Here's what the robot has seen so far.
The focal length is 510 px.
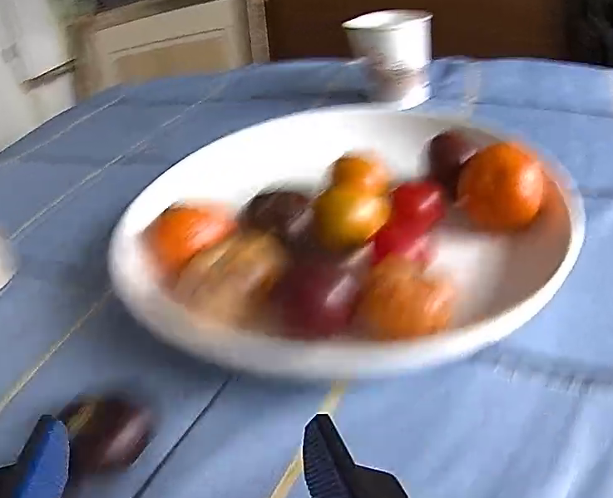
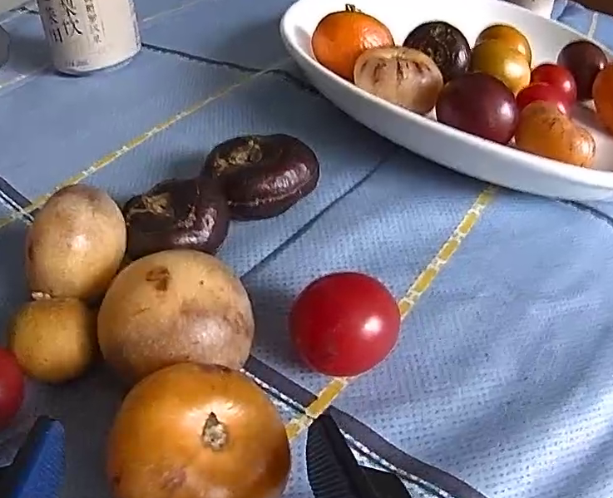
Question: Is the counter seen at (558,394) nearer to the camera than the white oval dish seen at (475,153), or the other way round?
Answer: counter

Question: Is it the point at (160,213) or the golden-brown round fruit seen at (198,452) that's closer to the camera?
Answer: golden-brown round fruit seen at (198,452)

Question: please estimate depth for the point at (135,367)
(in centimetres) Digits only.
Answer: 12.8

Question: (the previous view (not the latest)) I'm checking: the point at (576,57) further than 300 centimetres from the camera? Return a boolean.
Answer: False

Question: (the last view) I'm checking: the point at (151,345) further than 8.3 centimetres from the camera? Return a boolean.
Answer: True

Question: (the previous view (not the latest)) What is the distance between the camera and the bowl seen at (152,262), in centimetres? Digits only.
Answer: 26.3

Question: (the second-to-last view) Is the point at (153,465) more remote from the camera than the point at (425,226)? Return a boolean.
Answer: False

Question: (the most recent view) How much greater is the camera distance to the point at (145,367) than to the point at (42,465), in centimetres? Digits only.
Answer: 4.1

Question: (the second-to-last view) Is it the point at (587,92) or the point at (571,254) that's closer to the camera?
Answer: point at (571,254)

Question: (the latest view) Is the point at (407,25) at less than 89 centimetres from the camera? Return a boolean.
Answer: True

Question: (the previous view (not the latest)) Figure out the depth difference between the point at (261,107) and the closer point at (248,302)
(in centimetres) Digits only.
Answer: 31.7

